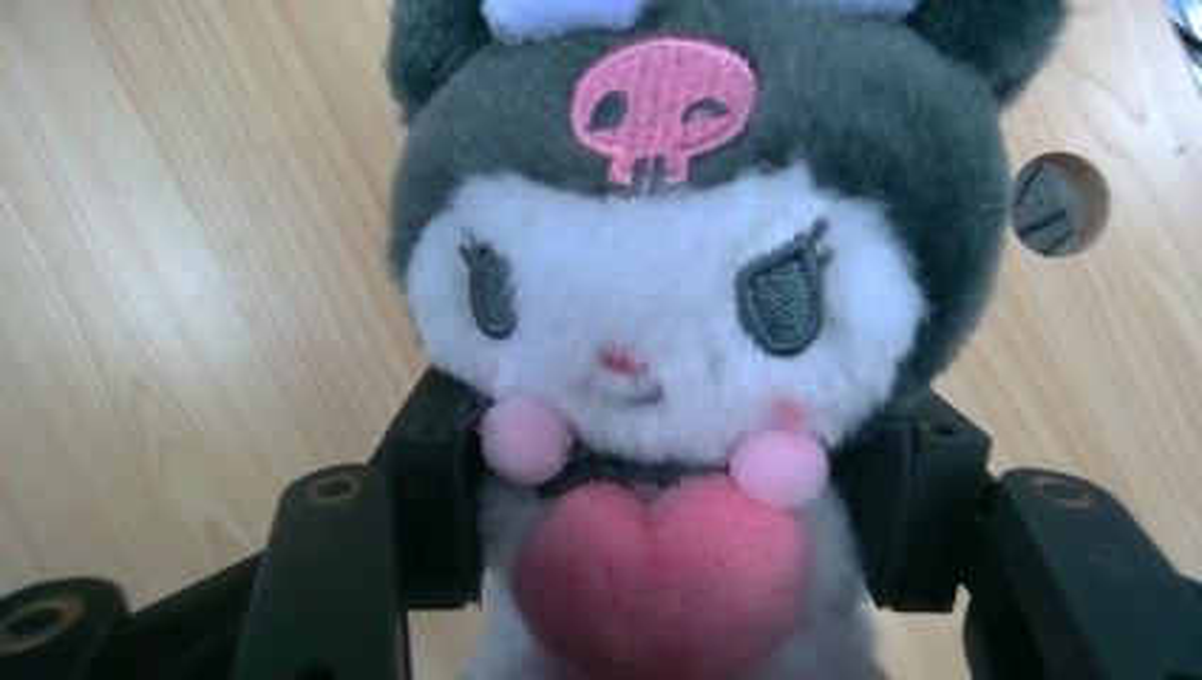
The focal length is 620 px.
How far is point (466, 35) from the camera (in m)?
0.072
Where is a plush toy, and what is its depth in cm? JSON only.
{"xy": [698, 191], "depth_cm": 6.6}
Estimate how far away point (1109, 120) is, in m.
0.286
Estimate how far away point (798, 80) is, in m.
0.064
